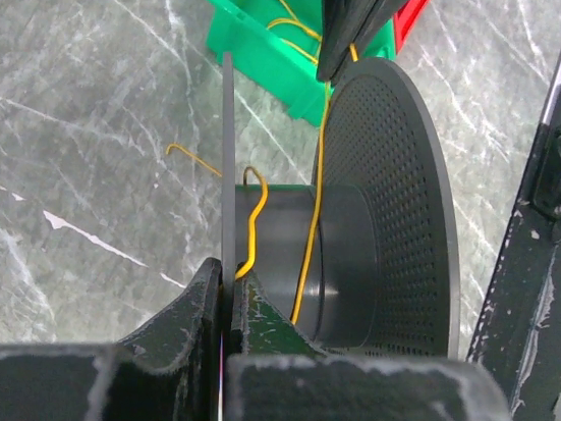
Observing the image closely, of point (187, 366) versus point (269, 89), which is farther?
point (269, 89)

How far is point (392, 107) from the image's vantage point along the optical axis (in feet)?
0.548

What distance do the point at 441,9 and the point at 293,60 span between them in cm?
29.2

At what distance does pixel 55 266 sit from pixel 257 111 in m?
0.242

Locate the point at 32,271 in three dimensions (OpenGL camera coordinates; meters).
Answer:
(-0.208, -0.051, -0.352)

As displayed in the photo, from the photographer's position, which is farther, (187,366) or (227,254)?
(227,254)

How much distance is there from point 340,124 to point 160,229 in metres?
0.235

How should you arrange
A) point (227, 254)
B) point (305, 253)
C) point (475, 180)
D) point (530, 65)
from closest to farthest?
point (227, 254) < point (305, 253) < point (475, 180) < point (530, 65)

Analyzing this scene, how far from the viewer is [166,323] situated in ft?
0.291

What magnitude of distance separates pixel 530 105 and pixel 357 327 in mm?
521

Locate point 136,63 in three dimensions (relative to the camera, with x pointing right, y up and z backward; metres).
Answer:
(-0.141, 0.143, -0.422)

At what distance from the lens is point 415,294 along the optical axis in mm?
149

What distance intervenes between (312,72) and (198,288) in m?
0.312

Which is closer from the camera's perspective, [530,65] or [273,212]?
[273,212]

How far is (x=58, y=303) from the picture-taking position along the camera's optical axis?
353 millimetres

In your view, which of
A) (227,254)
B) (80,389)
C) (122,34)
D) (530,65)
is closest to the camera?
(80,389)

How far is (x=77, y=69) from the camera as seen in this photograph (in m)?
0.402

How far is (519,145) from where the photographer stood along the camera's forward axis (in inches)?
21.92

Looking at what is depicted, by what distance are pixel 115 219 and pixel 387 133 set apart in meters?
0.285

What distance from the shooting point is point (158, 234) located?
39.3 centimetres

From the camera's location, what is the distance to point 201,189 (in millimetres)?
415

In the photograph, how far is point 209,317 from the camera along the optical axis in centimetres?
9.5

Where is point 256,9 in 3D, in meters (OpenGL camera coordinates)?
(-0.027, 0.215, -0.472)
